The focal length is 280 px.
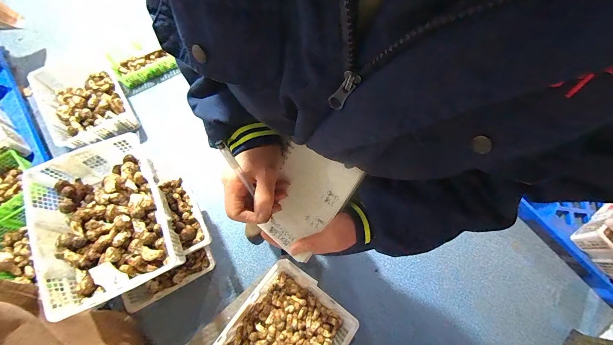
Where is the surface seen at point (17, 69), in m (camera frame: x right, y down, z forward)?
(-1.414, -0.502, 1.347)

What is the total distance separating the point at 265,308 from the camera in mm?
1011

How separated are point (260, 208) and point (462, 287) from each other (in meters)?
1.303

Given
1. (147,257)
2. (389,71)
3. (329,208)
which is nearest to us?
(389,71)

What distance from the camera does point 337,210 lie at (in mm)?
360

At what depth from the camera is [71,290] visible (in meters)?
0.812

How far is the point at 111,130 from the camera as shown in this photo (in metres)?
1.289

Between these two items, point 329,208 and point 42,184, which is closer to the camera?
point 329,208

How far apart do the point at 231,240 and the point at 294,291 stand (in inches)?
16.14

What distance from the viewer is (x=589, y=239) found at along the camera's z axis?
3.742ft

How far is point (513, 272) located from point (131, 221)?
5.287 feet

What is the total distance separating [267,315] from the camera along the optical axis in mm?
996

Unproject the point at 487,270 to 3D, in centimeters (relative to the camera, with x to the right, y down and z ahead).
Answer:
(84.6, 46.0, 129.0)

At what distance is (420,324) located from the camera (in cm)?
119.6

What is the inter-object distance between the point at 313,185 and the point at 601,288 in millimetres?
1566

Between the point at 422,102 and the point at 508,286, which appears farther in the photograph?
the point at 508,286

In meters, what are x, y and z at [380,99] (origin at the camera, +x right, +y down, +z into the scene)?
(0.045, -0.044, 0.167)

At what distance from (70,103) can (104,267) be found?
0.953 m

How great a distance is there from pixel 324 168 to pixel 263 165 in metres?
0.082

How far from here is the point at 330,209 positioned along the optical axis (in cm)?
36.3

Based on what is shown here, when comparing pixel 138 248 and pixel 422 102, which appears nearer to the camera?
pixel 422 102

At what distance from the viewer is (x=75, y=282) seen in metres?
0.828

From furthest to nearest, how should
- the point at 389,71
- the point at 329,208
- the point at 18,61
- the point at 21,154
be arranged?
the point at 18,61, the point at 21,154, the point at 329,208, the point at 389,71
